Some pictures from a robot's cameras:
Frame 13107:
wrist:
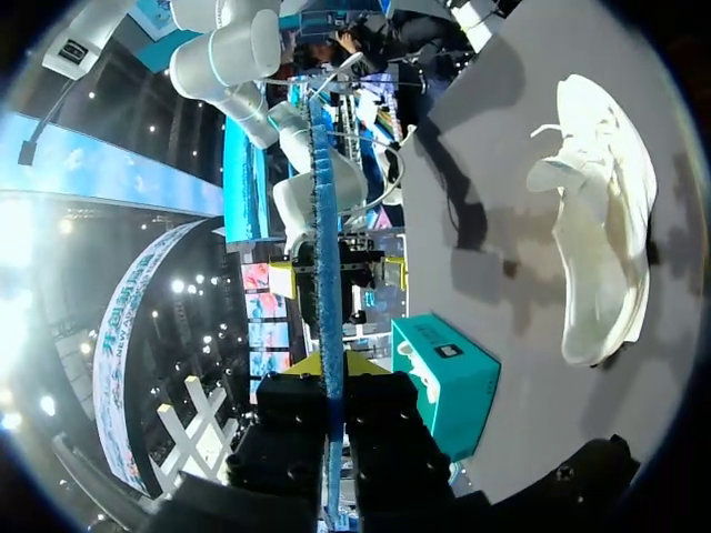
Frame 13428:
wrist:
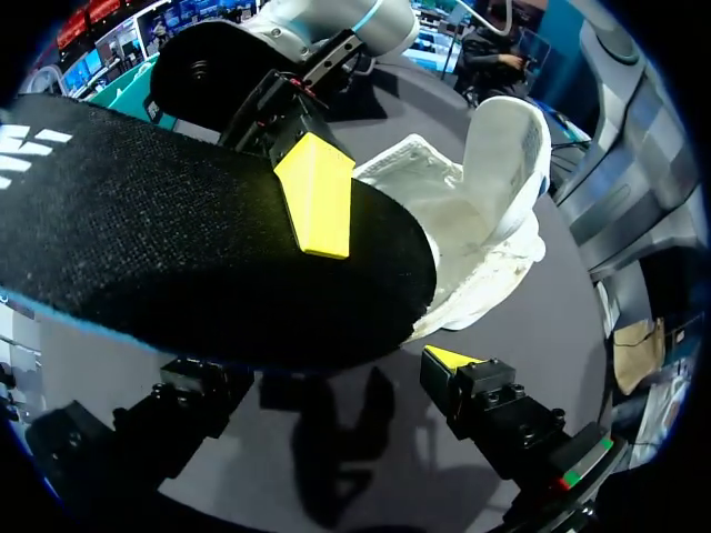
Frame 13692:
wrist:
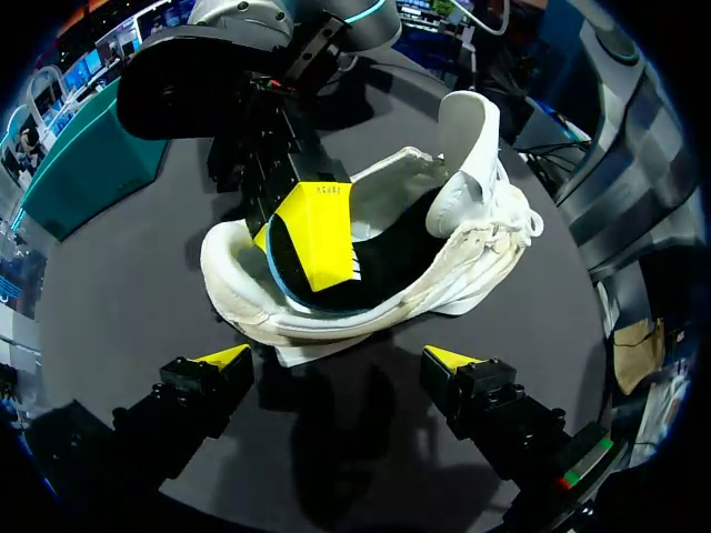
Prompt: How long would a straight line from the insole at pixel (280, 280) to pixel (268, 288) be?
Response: 1.2 cm

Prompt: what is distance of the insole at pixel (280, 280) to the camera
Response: 8.4 cm

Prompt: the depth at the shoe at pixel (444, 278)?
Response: 10.4 cm

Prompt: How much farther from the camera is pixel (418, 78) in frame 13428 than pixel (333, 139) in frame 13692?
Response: 13.4 cm

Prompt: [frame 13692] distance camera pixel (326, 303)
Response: 9.3 cm

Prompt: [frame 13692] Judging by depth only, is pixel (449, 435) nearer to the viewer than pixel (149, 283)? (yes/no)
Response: Yes

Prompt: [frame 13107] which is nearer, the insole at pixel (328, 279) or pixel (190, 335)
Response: The insole at pixel (328, 279)

